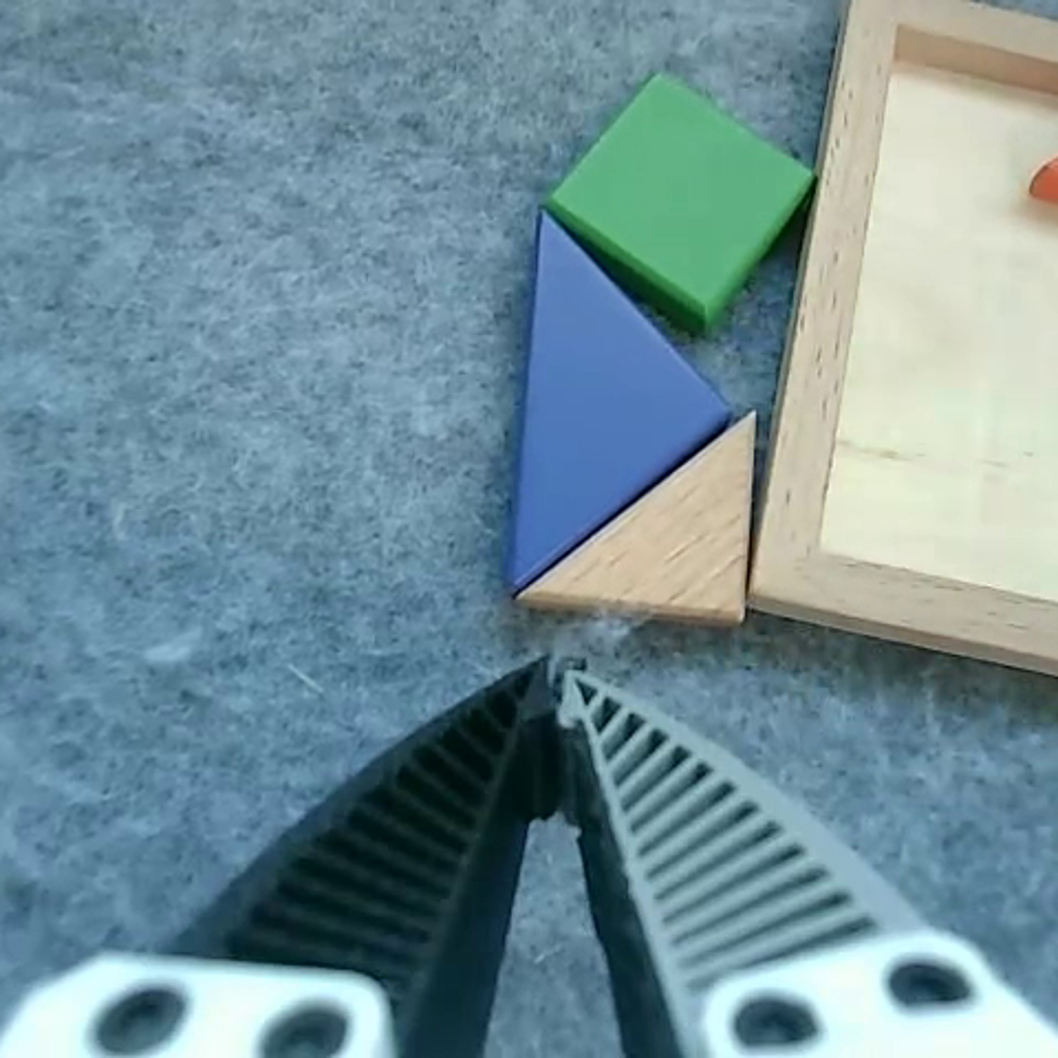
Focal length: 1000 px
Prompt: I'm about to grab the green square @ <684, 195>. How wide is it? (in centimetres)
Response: Close to 3.2 cm.

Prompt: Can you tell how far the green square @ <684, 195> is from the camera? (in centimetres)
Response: It's about 16.1 cm away.

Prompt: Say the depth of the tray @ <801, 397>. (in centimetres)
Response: Its depth is about 15.7 cm.

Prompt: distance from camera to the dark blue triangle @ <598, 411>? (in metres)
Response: That's 0.152 m.

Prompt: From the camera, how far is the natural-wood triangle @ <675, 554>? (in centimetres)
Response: Maybe 14.6 cm.

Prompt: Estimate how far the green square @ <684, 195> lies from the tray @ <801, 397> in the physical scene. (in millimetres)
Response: I'd say 38 mm.

